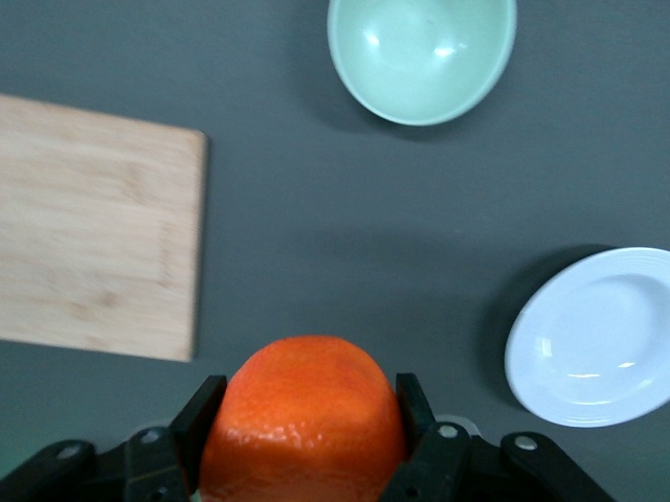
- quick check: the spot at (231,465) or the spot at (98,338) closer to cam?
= spot at (231,465)
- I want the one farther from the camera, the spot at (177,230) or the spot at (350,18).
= spot at (177,230)
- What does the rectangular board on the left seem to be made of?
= Light-coloured wood or bamboo
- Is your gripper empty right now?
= No, it's holding an orange fruit.
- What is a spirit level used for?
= A spirit level is used to check whether a surface is perfectly horizontal or vertical.
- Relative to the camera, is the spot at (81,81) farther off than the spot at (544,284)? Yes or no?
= no
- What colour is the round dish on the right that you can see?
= The round dish on the right is white.
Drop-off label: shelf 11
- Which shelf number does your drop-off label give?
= Shelf 11
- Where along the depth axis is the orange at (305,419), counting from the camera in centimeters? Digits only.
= 11
